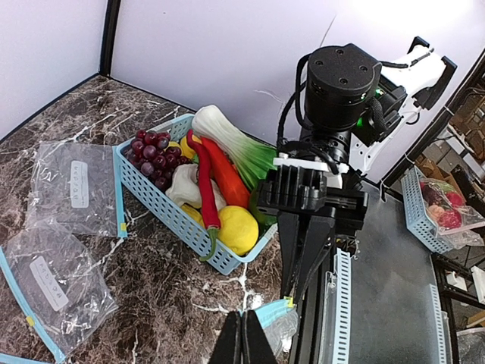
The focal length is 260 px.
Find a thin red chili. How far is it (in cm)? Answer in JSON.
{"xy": [205, 190], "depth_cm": 40.0}
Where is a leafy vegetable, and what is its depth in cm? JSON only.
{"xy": [228, 136], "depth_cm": 43.2}
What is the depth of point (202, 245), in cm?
40.7
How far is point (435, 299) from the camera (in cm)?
54.2
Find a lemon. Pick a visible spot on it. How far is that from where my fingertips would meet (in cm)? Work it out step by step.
Where the fingertips would meet: at (242, 320), depth ≈ 9.2 cm
Lemon: at (239, 228), depth ≈ 37.4 cm
Ahead = object depth - fingertip depth = 37.4 - 9.2 = 28.2 cm
Right of the fingertips ≈ 0.2 cm
Down from the fingertips ≈ 1.2 cm
Distance = √(ahead² + right² + down²) = √(28.2² + 0.2² + 1.2²) = 28.2 cm
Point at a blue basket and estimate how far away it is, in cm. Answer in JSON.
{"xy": [152, 205], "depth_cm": 43.2}
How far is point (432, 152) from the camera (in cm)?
282.1
